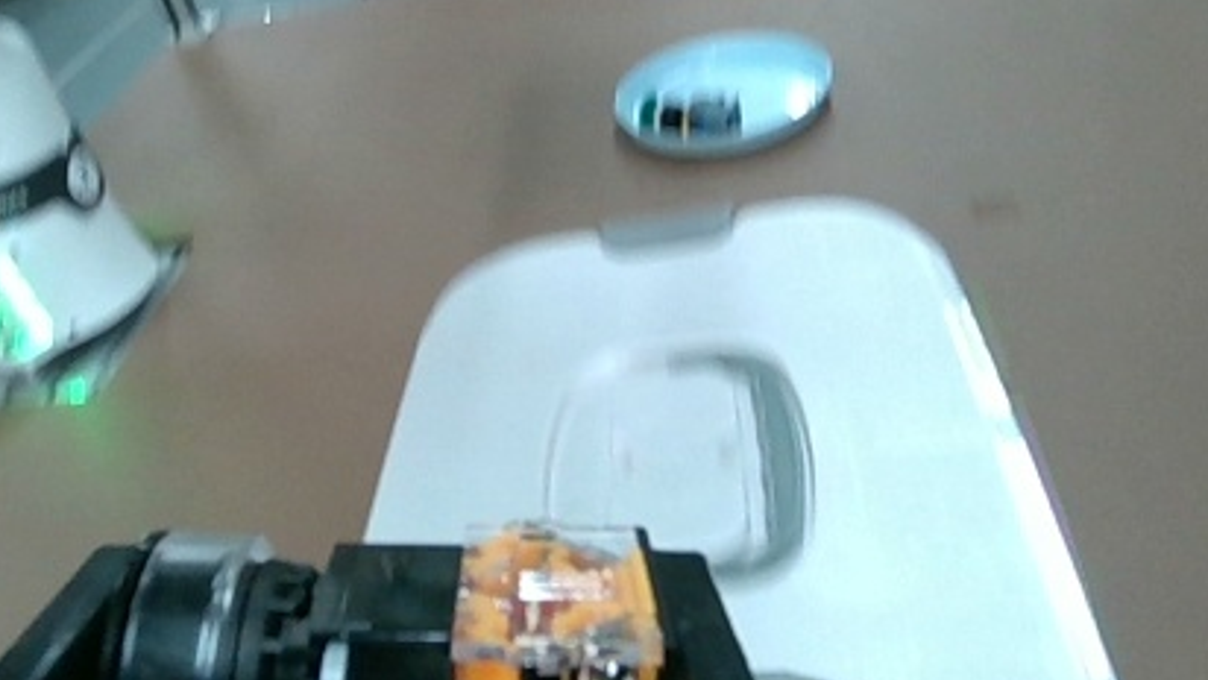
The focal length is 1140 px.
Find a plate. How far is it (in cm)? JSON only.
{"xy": [725, 95], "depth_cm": 96.0}
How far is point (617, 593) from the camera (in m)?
0.131
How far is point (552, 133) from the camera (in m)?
1.012
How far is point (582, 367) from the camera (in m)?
0.476
